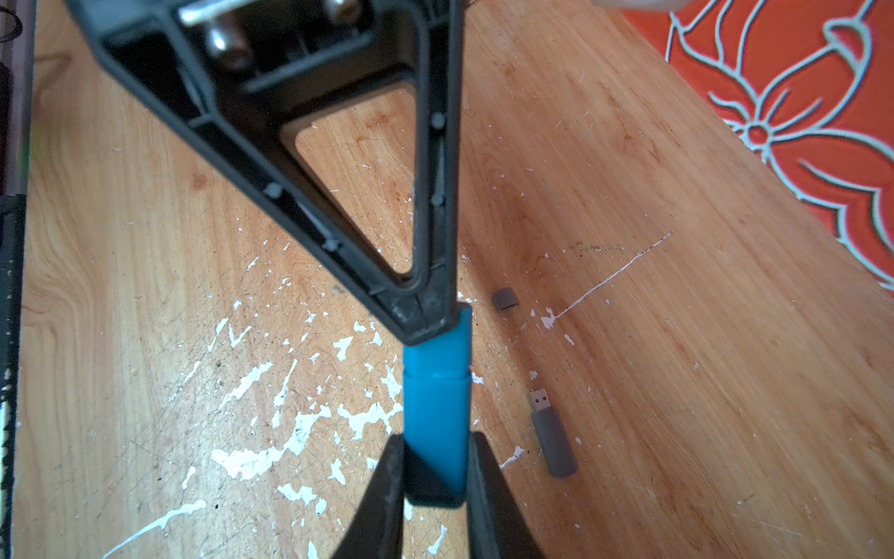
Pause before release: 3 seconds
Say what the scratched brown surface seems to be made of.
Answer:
It seems to be made of wood, or a wood-look laminate.
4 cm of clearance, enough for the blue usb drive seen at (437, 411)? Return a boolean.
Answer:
true
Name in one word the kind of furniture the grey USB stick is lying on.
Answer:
Table
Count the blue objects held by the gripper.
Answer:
There is one blue object held by the gripper.
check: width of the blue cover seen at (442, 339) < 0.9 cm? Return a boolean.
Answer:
false
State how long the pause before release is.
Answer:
3 seconds
